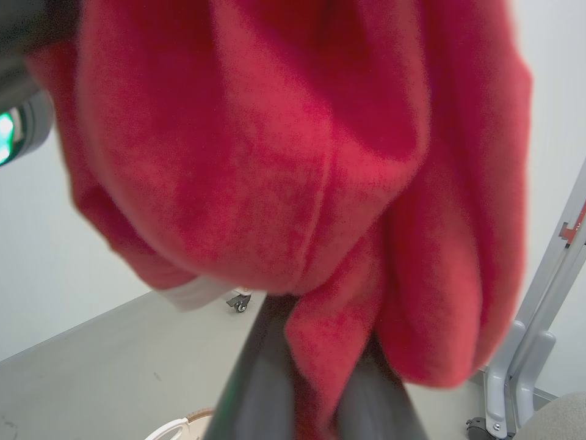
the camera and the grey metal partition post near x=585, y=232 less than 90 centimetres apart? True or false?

true

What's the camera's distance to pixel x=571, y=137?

around 58.0 centimetres

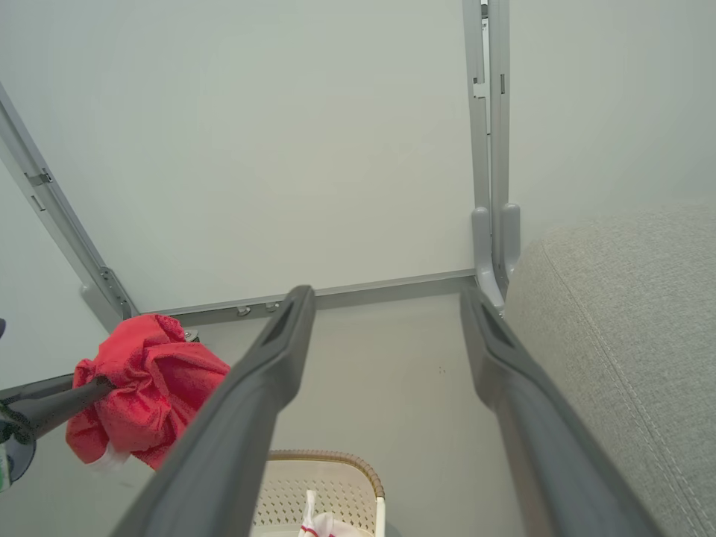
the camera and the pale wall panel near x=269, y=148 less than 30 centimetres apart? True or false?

false

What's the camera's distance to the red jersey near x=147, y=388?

around 30.3 centimetres

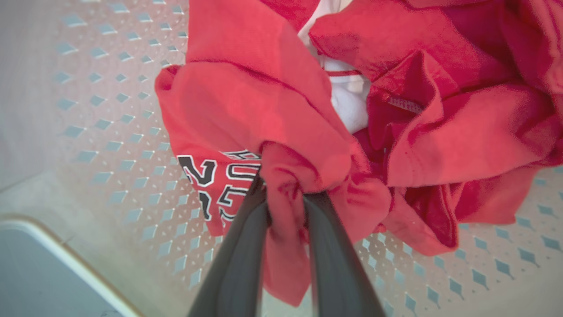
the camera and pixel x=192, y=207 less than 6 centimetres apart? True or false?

false

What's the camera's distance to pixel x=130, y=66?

around 11.3 centimetres

